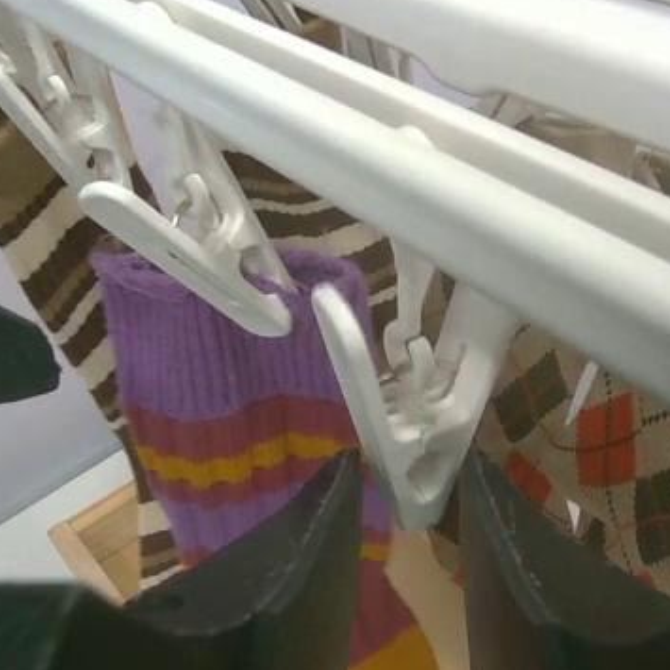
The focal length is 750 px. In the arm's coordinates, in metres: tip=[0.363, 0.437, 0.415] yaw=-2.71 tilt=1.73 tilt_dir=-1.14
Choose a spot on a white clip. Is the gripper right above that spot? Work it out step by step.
White clip: pixel (419, 421)
Where the gripper would land: (408, 467)
Error right in the image ≈ 0.003 m
Error up in the image ≈ -0.010 m (as if seen from straight overhead; perspective puts the point's pixel above the landing spot)
Image right, in the arm's axes = (cos(yaw), sin(yaw)) = (cos(-2.71), sin(-2.71)) = (-0.908, -0.418)
Image up, in the arm's axes = (-sin(yaw), cos(yaw)) = (0.418, -0.908)
Move = error right · image right + error up · image up = 0.003 · (-0.908, -0.418) + (-0.010) · (0.418, -0.908) = (-0.007, 0.008) m
New position = tip + move = (0.363, 0.437) + (-0.007, 0.008) = (0.356, 0.445) m
Distance to move = √((-0.007)² + 0.008²) = 0.011 m
Lined up (within 0.02 m)? 0.011 < 0.02, so yes
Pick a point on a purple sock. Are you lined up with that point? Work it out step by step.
Purple sock: pixel (212, 380)
Where the gripper would land: (408, 467)
Error right in the image ≈ -0.047 m
Error up in the image ≈ 0.033 m
Image right, in the arm's axes = (cos(yaw), sin(yaw)) = (cos(-2.71), sin(-2.71)) = (-0.908, -0.418)
Image up, in the arm's axes = (-sin(yaw), cos(yaw)) = (0.418, -0.908)
Move = error right · image right + error up · image up = -0.047 · (-0.908, -0.418) + 0.033 · (0.418, -0.908) = (0.056, -0.010) m
New position = tip + move = (0.363, 0.437) + (0.056, -0.010) = (0.419, 0.427) m
Distance to move = √(0.056² + (-0.010)²) = 0.057 m
Lined up (within 0.02 m)? 0.057 ≥ 0.02, so no
